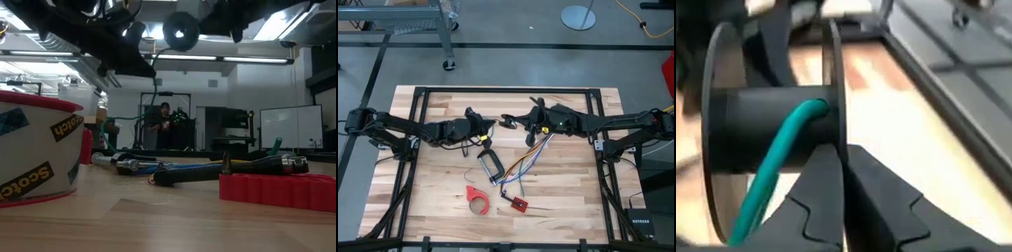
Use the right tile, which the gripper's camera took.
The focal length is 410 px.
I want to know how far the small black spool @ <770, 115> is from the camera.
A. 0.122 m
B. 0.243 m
A
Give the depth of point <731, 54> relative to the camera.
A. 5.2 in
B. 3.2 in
A
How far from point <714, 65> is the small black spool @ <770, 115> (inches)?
0.9 in
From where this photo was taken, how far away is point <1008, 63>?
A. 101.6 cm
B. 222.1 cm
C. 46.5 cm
B
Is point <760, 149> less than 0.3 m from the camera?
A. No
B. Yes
B
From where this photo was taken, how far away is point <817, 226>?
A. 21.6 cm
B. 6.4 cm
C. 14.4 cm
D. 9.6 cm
B
